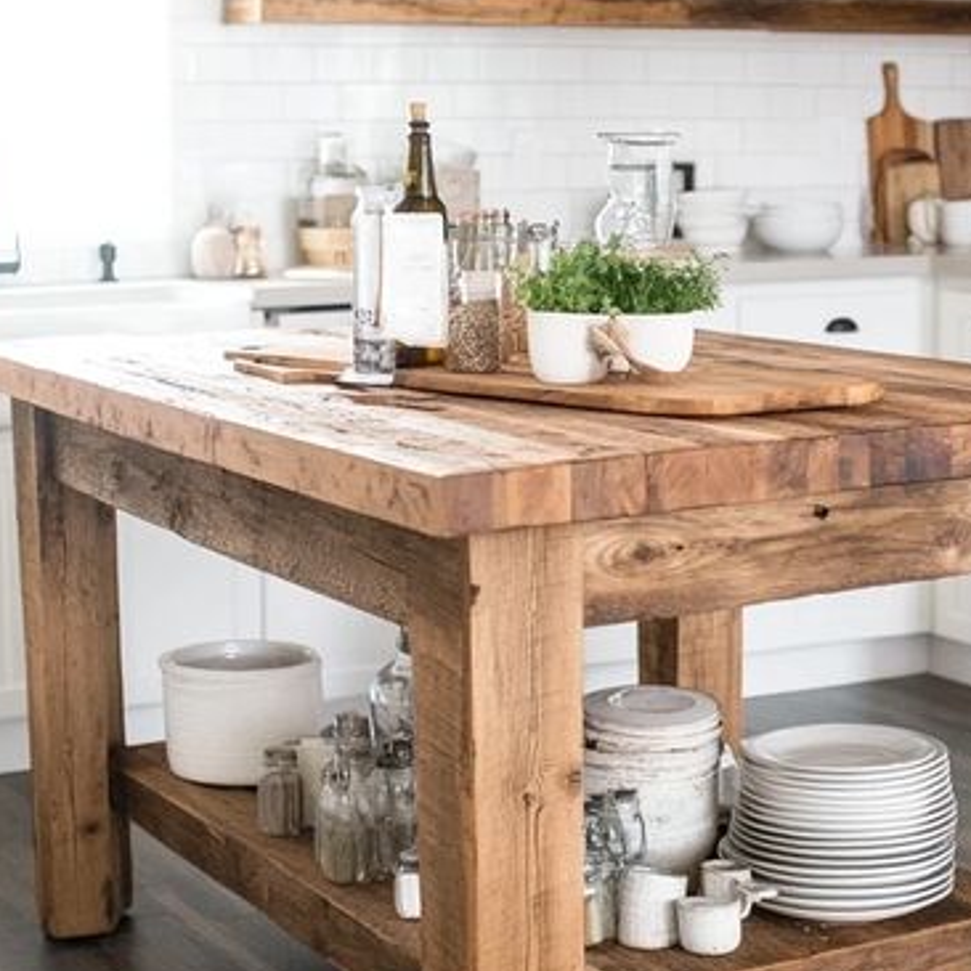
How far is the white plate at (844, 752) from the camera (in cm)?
379.9
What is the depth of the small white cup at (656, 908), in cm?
338.3
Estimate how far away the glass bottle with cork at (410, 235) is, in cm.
365.2
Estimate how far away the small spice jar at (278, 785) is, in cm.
395.7
